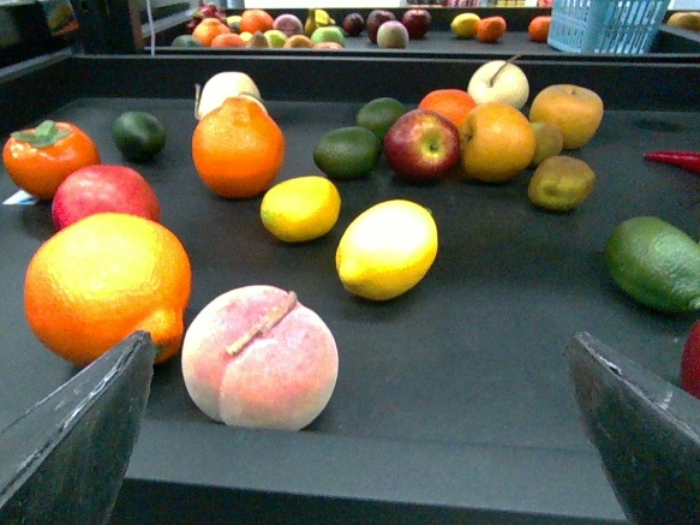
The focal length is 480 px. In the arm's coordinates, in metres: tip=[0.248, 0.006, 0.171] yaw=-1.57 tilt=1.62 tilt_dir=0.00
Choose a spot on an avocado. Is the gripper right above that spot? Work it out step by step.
Avocado: pixel (656, 263)
Spot straight below the gripper: below the image
Offset right in the image ≈ 0.238 m
Offset up in the image ≈ 0.224 m
Image right, in the arm's axes = (cos(yaw), sin(yaw)) = (cos(-1.57), sin(-1.57)) = (0.001, -1.000)
Image up, in the arm's axes = (-sin(yaw), cos(yaw)) = (1.000, 0.001)
Move = offset right · image right + offset up · image up = 0.238 · (0.001, -1.000) + 0.224 · (1.000, 0.001) = (0.224, -0.238) m
New position = tip + move = (0.248, 0.006) + (0.224, -0.238) = (0.472, -0.232) m
Distance to move = √(0.224² + (-0.238)²) = 0.327 m
Lined up (within 0.02 m)? 0.327 ≥ 0.02, so no
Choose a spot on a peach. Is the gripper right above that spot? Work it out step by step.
Peach: pixel (259, 357)
Spot straight below the gripper: below the image
Offset right in the image ≈ -0.038 m
Offset up in the image ≈ 0.102 m
Image right, in the arm's axes = (cos(yaw), sin(yaw)) = (cos(-1.57), sin(-1.57)) = (0.001, -1.000)
Image up, in the arm's axes = (-sin(yaw), cos(yaw)) = (1.000, 0.001)
Move = offset right · image right + offset up · image up = -0.038 · (0.001, -1.000) + 0.102 · (1.000, 0.001) = (0.102, 0.038) m
New position = tip + move = (0.248, 0.006) + (0.102, 0.038) = (0.350, 0.044) m
Distance to move = √(0.102² + 0.038²) = 0.109 m
Lined up (within 0.02 m)? 0.109 ≥ 0.02, so no
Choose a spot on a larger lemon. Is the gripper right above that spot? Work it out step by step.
Larger lemon: pixel (387, 249)
Spot straight below the gripper: below the image
Offset right in the image ≈ 0.040 m
Offset up in the image ≈ 0.229 m
Image right, in the arm's axes = (cos(yaw), sin(yaw)) = (cos(-1.57), sin(-1.57)) = (0.001, -1.000)
Image up, in the arm's axes = (-sin(yaw), cos(yaw)) = (1.000, 0.001)
Move = offset right · image right + offset up · image up = 0.040 · (0.001, -1.000) + 0.229 · (1.000, 0.001) = (0.229, -0.040) m
New position = tip + move = (0.248, 0.006) + (0.229, -0.040) = (0.477, -0.034) m
Distance to move = √(0.229² + (-0.040)²) = 0.232 m
Lined up (within 0.02 m)? 0.232 ≥ 0.02, so no
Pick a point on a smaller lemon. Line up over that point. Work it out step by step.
Smaller lemon: pixel (300, 208)
Spot straight below the gripper: below the image
Offset right in the image ≈ -0.026 m
Offset up in the image ≈ 0.313 m
Image right, in the arm's axes = (cos(yaw), sin(yaw)) = (cos(-1.57), sin(-1.57)) = (0.001, -1.000)
Image up, in the arm's axes = (-sin(yaw), cos(yaw)) = (1.000, 0.001)
Move = offset right · image right + offset up · image up = -0.026 · (0.001, -1.000) + 0.313 · (1.000, 0.001) = (0.313, 0.026) m
New position = tip + move = (0.248, 0.006) + (0.313, 0.026) = (0.561, 0.032) m
Distance to move = √(0.313² + 0.026²) = 0.314 m
Lined up before moving (within 0.02 m)? 0.314 ≥ 0.02, so no
